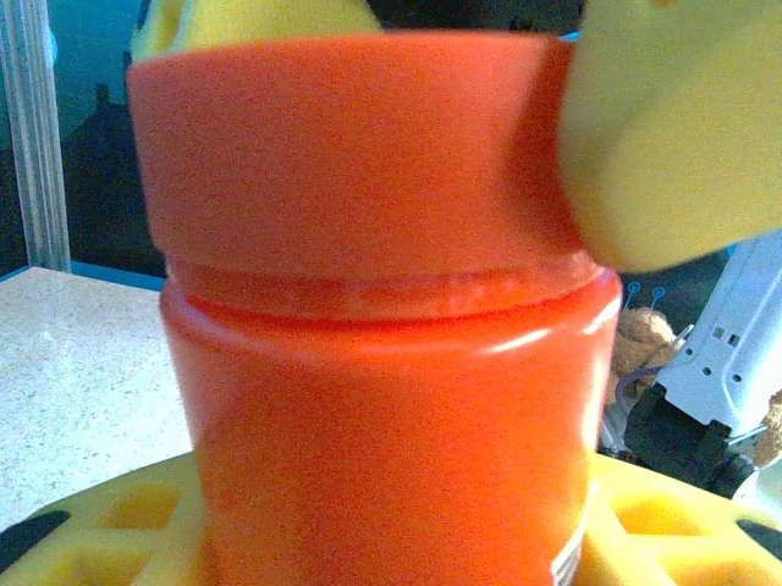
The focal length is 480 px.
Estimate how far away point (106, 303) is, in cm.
61.5
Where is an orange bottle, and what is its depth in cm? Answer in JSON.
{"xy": [391, 429], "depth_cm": 4.4}
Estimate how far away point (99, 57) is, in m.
0.599
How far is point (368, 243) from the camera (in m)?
0.041
